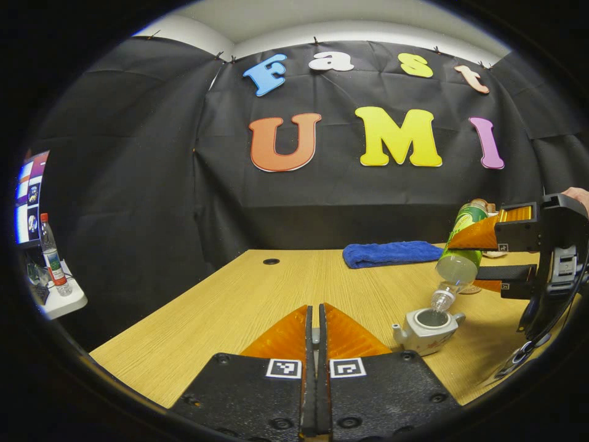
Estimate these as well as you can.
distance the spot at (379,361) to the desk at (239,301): 13 inches
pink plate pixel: no pink plate visible
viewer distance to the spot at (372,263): 19 inches
